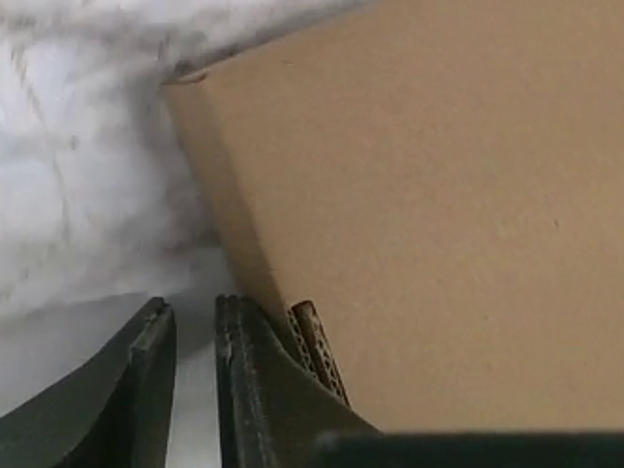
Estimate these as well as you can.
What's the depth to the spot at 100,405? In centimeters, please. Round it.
9 cm

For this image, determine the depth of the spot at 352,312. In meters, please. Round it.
0.15 m

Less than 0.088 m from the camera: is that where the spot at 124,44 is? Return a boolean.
false

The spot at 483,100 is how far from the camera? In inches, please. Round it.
6 in

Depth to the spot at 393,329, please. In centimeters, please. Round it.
16 cm

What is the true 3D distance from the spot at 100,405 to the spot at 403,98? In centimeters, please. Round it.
9 cm

